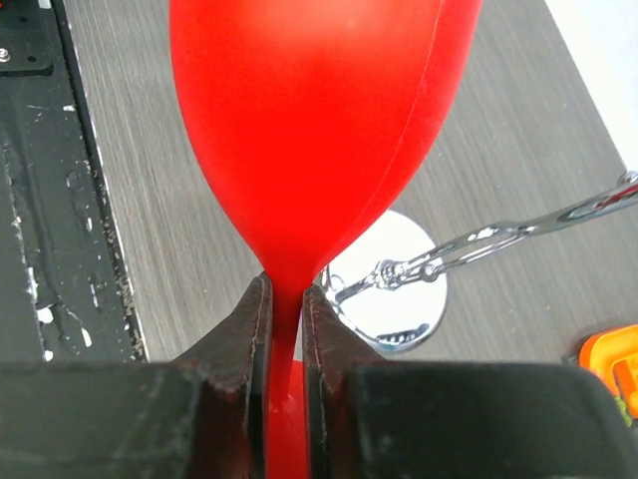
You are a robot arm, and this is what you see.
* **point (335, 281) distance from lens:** 40 cm.
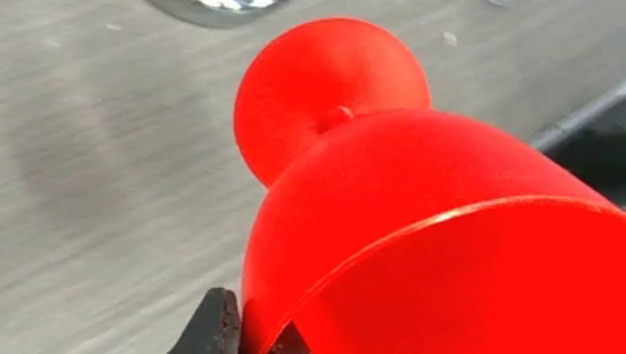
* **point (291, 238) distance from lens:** 12 cm.
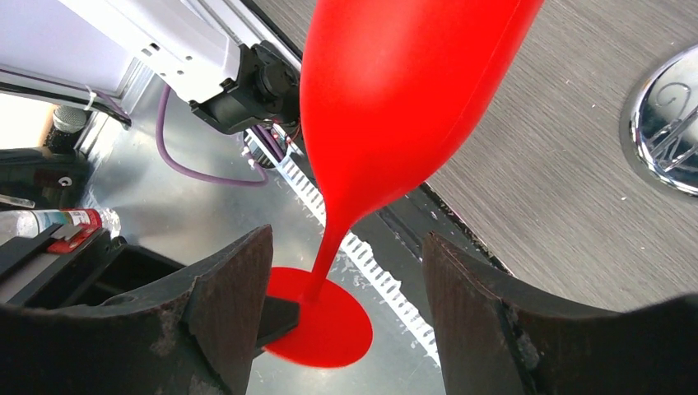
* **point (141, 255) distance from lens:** 15 cm.
